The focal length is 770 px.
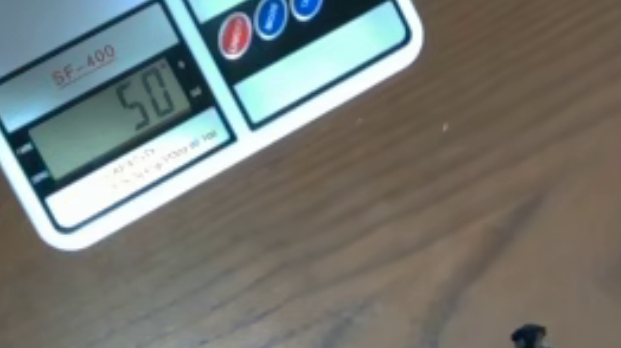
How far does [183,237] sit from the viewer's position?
0.270 m

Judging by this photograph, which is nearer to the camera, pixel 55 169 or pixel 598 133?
pixel 55 169

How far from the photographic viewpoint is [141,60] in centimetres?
24.9

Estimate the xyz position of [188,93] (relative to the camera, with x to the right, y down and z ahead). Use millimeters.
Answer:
(-41, -27, 255)

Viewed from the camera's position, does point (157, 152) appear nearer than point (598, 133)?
Yes

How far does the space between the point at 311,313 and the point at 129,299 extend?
65 mm

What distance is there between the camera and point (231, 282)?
0.274 metres

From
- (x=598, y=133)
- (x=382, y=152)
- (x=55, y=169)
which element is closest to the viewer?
(x=55, y=169)

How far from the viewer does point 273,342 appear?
0.278 metres

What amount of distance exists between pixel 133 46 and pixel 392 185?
10.8 centimetres

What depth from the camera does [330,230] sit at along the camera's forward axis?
0.286 metres

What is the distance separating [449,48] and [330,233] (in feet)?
0.272

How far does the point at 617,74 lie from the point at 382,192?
104 millimetres

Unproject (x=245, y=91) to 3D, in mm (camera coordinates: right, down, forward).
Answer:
(-23, -28, 262)

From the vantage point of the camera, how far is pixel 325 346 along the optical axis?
0.283 meters

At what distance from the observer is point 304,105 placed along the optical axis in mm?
270

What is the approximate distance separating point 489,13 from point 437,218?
0.081m

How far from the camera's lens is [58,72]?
23.9 cm

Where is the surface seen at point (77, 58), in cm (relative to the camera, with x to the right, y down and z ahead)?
(-7.6, -3.8, 24.1)

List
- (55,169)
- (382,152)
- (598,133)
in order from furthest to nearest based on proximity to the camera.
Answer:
1. (598,133)
2. (382,152)
3. (55,169)

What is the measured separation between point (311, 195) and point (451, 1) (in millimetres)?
92

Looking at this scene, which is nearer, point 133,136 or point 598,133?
point 133,136

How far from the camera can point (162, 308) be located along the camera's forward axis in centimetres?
26.7
